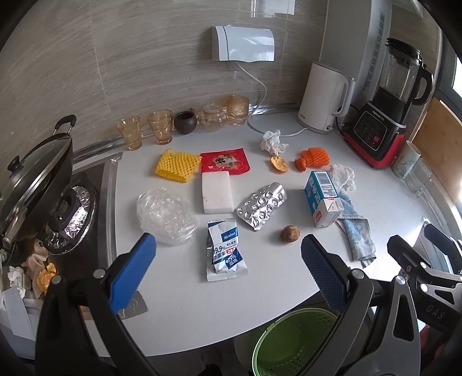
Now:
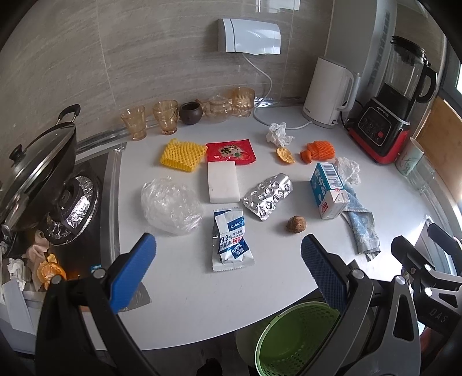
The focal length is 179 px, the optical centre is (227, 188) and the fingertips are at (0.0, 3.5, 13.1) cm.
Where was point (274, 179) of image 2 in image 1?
[268, 188]
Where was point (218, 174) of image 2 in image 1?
[212, 184]
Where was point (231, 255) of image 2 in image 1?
[224, 265]
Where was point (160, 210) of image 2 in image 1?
[155, 221]
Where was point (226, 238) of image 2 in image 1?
[219, 249]
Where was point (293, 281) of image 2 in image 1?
[289, 289]
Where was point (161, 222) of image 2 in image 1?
[156, 233]
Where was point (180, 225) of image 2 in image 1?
[175, 236]
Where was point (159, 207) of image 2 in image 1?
[154, 218]
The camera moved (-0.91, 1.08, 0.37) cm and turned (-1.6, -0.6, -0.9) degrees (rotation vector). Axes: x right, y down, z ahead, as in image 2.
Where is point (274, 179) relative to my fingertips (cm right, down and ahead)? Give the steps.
Same point in image 1: (268, 188)
Lens distortion: small
Without the rotation = (268, 188) rotated by (1.6, 0.6, 0.9) degrees = (270, 184)
Shift in y = 184 - 179 = 5 px, too small to triangulate
Estimated depth ~ 36.9 cm
Right of the camera ~ 9.8 cm
Down from the camera ~ -2.0 cm
Offset = (right, down, depth) - fingertips = (9.8, -2.0, 36.9) - (0.0, 3.5, 13.1) = (9.8, -5.5, 23.8) cm
Between the fingers? no
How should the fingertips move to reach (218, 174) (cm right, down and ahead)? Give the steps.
Same point in image 1: (212, 184)
Lens distortion: small
Without the rotation = (212, 184) rotated by (1.6, 0.6, 0.9) degrees = (214, 179)
Shift in y = 179 - 174 = 5 px, too small to triangulate
Estimated depth ~ 37.3 cm
Right of the camera = (x - centre x) * depth / focal length = (218 - 227) * 37.3 / 179 = -1.9 cm
Down from the camera = (y - centre y) * depth / focal length = (174 - 188) * 37.3 / 179 = -2.9 cm
Offset = (right, down, depth) - fingertips = (-1.9, -2.9, 37.3) - (0.0, 3.5, 13.1) = (-1.9, -6.4, 24.2) cm
Between the fingers? no
